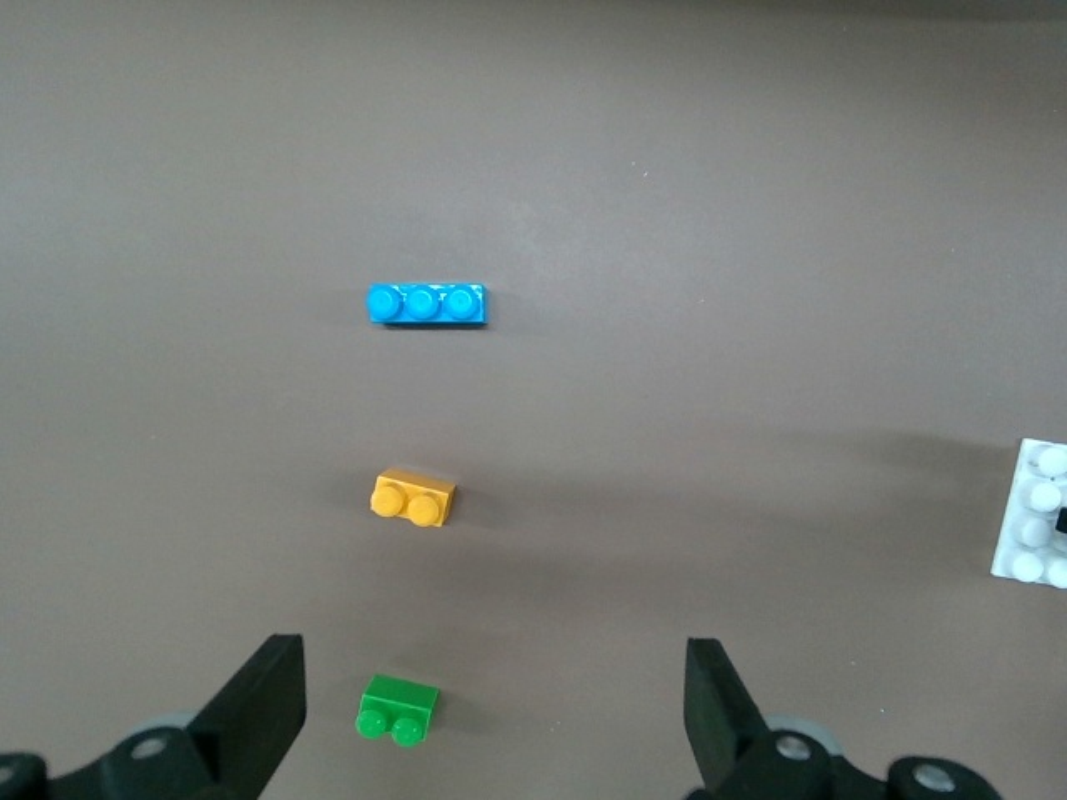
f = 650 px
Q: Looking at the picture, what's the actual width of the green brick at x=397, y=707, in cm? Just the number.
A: 6.3
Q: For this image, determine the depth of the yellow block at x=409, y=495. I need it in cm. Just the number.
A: 54.3
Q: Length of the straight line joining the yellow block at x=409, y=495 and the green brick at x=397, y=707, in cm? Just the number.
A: 19.1
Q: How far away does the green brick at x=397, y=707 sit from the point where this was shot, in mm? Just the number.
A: 565
